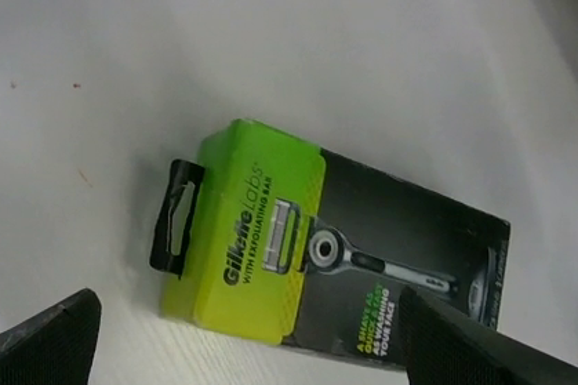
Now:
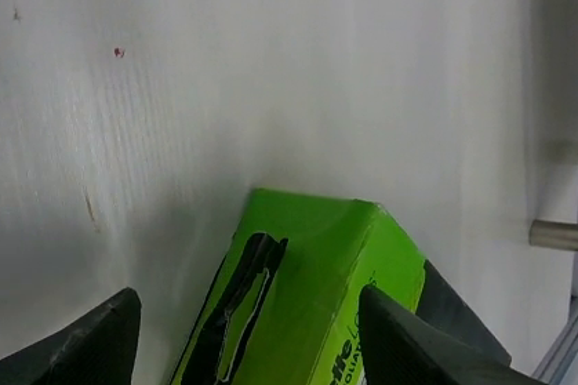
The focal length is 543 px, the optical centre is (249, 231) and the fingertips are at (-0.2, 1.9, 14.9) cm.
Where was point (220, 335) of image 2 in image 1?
[166, 227]
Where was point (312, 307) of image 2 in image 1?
[210, 193]
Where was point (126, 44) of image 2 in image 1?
[81, 80]
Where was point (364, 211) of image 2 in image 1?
[236, 125]
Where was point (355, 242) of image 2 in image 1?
[232, 146]
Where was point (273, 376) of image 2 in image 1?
[199, 242]
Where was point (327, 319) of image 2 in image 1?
[218, 197]
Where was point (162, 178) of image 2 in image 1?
[126, 147]
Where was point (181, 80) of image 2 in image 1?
[125, 88]
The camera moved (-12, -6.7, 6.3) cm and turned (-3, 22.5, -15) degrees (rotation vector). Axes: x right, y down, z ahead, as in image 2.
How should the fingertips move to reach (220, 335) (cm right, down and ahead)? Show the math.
In image 1: (166, 227)
Lens distortion: small
With the camera's turn undone = (166, 227) rotated by (3, -22.5, 15) degrees = (-69, 140)
Disparity in x = -69 - 220 = -289 px
Pixels from centre = -69 - 249 = -318 px
Depth = (focal length * move right - pixels from centre * move ahead) / disparity = (543 * (-12) - (-318) * 6.3) / (-289) = (-6516 - (-2003.4)) / (-289) = -4512.6 / (-289) = 15.6 cm
Right of the camera = (x - centre x) * depth / focal length = (220 - 249) * 15.6 / 543 = -0.8 cm
Down from the camera = (y - centre y) * depth / focal length = (335 - 231) * 15.6 / 543 = 3.0 cm
From the fingertips = (right, down, depth) - fingertips = (-0.8, 3.0, 15.6) - (-0.2, 1.9, 14.9) = (-0.6, 1.1, 0.7) cm
Would closing now pinch that exact spot? maybe
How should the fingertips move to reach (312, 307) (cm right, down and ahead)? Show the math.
In image 1: (210, 193)
Lens distortion: small
With the camera's turn undone = (210, 193) rotated by (3, -22.5, 15) degrees = (-4, 118)
Disparity in x = -4 - 312 = -316 px
Pixels from centre = -4 - 249 = -253 px
Depth = (focal length * move right - pixels from centre * move ahead) / disparity = (543 * (-12) - (-253) * 6.3) / (-316) = (-6516 - (-1593.9)) / (-316) = -4922.1 / (-316) = 15.6 cm
Right of the camera = (x - centre x) * depth / focal length = (312 - 249) * 15.6 / 543 = 1.8 cm
Down from the camera = (y - centre y) * depth / focal length = (307 - 231) * 15.6 / 543 = 2.2 cm
From the fingertips = (right, down, depth) - fingertips = (1.8, 2.2, 15.6) - (-0.2, 1.9, 14.9) = (2.0, 0.3, 0.7) cm
Would closing now pinch that exact spot? yes
